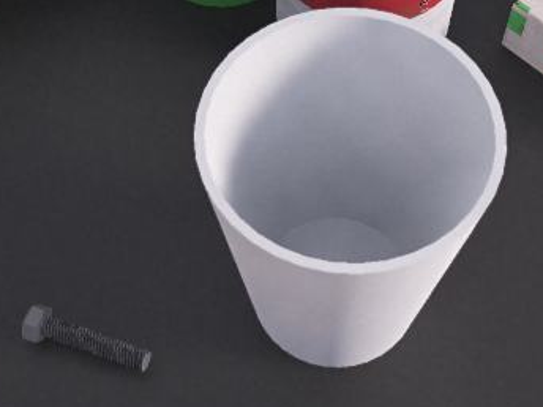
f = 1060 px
Distance from camera to pixel [401, 174]: does it exceed 0.7 m?
Nope

Tell me how far into the scene the bolt at pixel [81, 338] sits, measured from the camera. (Unit: m)
Approximately 0.386 m

How far is pixel [191, 156] to the bolt at pixel [81, 338]? (Unit: m)
Approximately 0.090 m

Guess how far the cup at pixel [346, 174] is from the lens. (Unit: m)
Approximately 0.390 m

